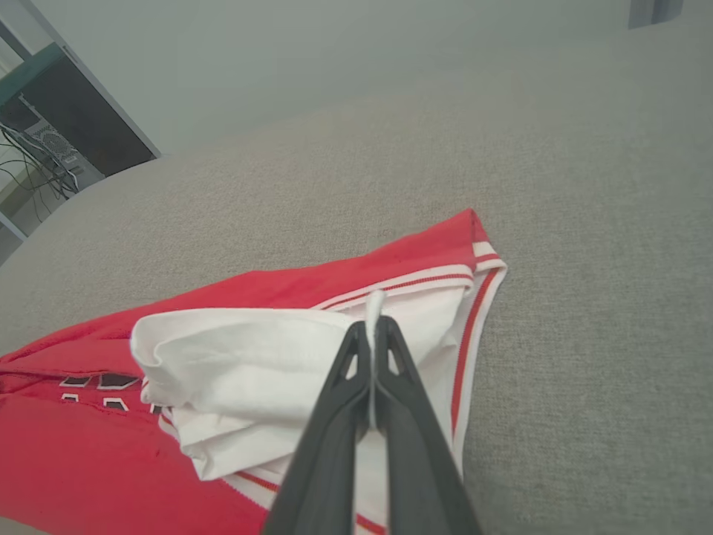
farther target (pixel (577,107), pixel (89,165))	pixel (89,165)
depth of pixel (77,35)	62.6 centimeters
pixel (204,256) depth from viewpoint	28.9 centimeters
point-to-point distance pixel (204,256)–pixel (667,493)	29.6 centimeters
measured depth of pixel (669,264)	15.2 centimeters
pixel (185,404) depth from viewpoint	14.3 centimeters
